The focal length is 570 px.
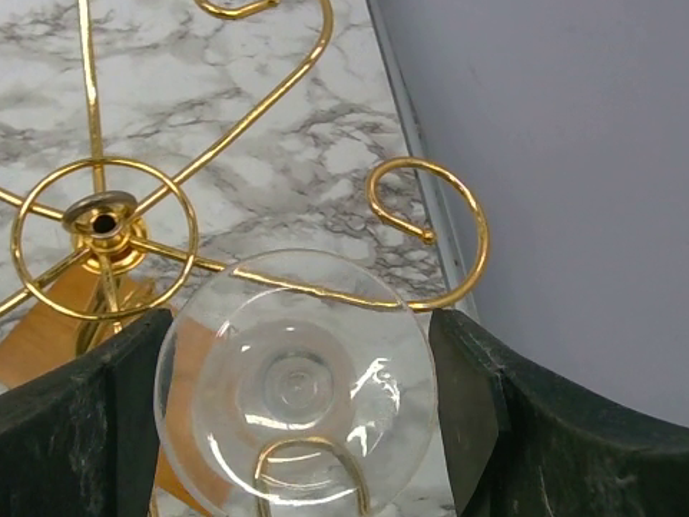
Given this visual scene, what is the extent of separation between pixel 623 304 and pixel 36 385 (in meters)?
0.43

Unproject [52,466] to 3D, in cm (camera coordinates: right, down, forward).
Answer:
(-4.0, 2.9, 7.7)

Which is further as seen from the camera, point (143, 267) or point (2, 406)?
point (143, 267)

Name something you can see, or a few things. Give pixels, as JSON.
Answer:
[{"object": "wine glass rack", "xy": [98, 212]}]

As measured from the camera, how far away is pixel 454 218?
62.4 centimetres

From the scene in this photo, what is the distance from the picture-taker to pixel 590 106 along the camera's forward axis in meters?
0.44

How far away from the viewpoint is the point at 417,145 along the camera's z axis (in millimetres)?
630

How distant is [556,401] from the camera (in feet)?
0.28

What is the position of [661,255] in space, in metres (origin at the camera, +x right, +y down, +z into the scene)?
(0.220, -0.002, 0.395)

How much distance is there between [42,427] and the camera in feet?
0.25

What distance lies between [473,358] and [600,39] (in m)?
0.40

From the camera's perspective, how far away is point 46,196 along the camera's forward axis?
0.49 meters

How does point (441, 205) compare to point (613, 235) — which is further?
point (441, 205)

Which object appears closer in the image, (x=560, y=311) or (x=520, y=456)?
(x=520, y=456)

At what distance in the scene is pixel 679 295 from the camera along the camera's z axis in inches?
15.13

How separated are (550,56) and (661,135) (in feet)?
0.43

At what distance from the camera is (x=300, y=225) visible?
549 mm

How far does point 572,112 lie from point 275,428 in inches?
15.86
